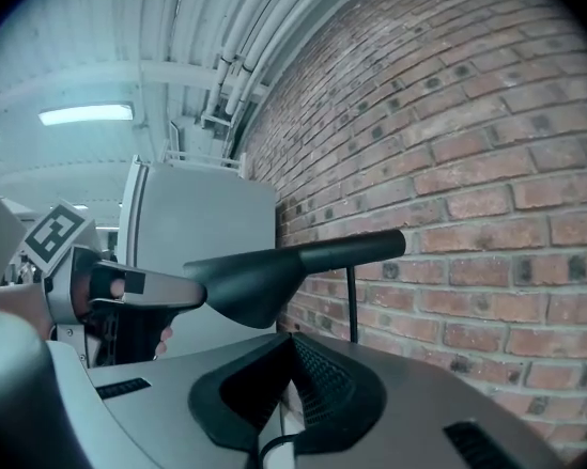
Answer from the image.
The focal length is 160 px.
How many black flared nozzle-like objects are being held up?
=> Just one
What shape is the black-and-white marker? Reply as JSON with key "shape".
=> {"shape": "square"}
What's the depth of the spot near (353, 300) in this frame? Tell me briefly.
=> 21.0 centimeters.
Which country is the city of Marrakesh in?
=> Morocco
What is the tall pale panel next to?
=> The tall pale panel is next to the brick wall.
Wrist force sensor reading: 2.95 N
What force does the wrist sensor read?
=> 2.95 N
